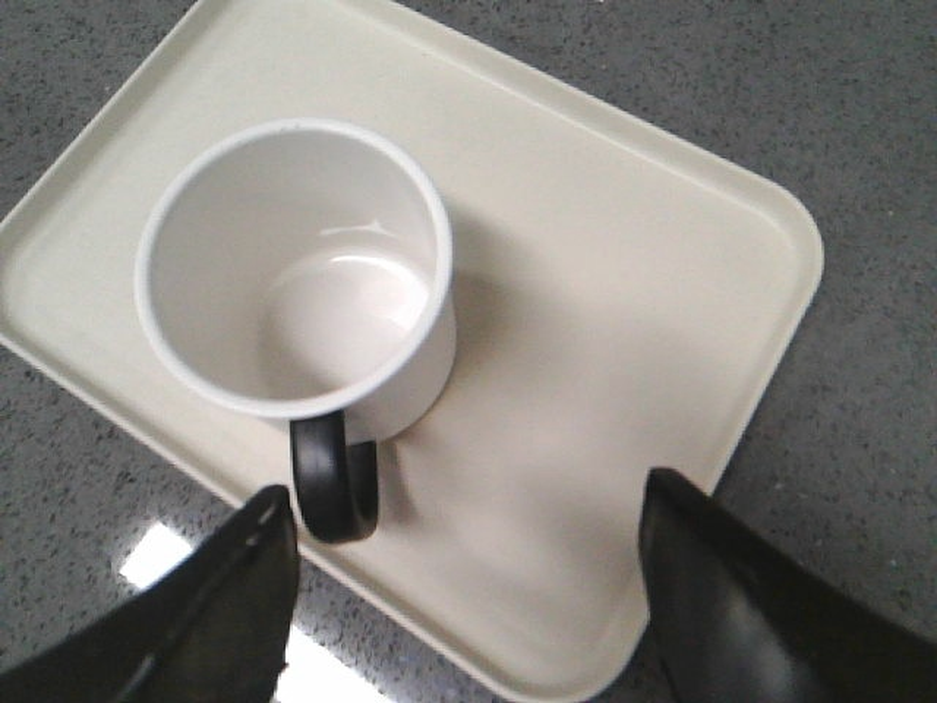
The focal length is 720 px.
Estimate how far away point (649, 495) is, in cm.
11.0
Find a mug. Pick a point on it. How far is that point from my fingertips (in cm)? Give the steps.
Where the fingertips would meet: at (482, 532), depth ≈ 11.7 cm
Mug: at (290, 281), depth ≈ 30.3 cm
Forward = object depth − fingertip depth = 30.3 − 11.7 = 18.6 cm
Right of the fingertips ≈ -7.6 cm
Down from the fingertips ≈ -5.4 cm
Distance = √(forward² + right² + down²) = √(18.6² + (-7.6)² + (-5.4)²) = 20.8 cm
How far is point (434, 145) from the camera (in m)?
0.320
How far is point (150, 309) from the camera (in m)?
0.217
